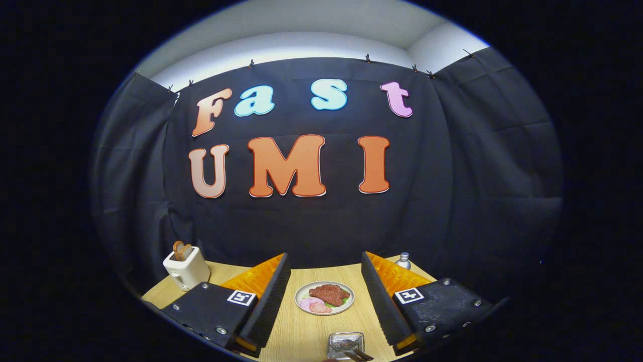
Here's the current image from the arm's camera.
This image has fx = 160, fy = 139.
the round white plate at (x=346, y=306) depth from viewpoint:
40 centimeters
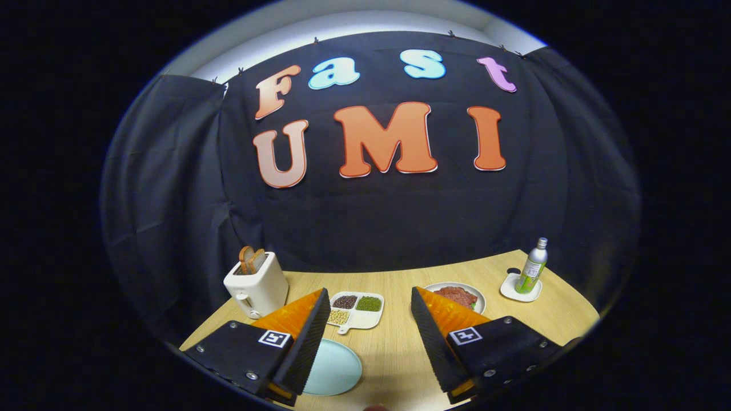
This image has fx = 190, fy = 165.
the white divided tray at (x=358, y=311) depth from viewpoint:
46 centimeters
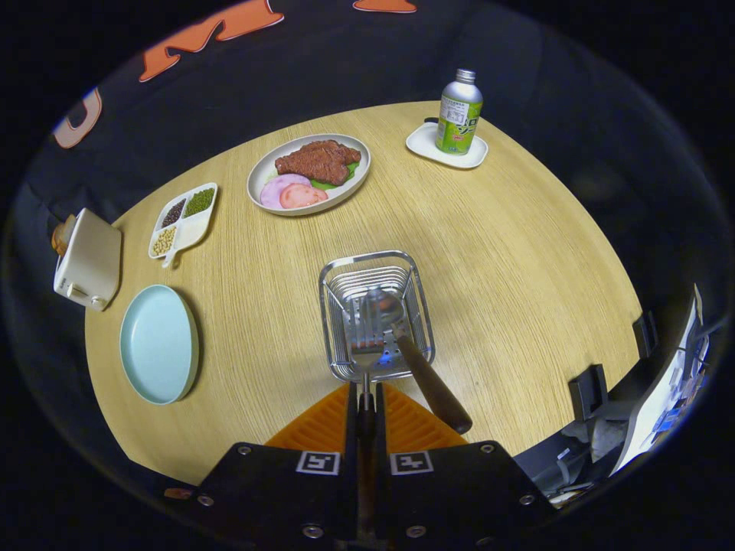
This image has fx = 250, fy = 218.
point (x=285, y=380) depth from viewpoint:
26 centimeters
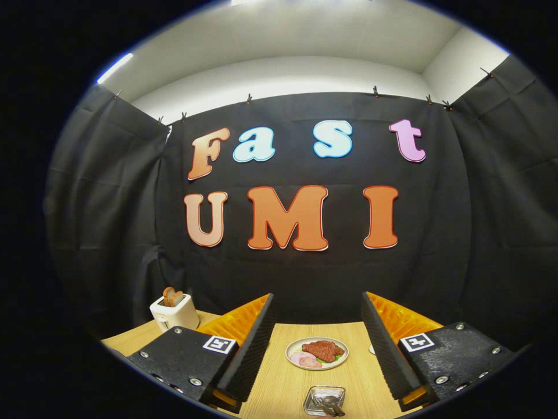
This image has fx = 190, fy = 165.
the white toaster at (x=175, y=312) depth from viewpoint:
50 centimeters
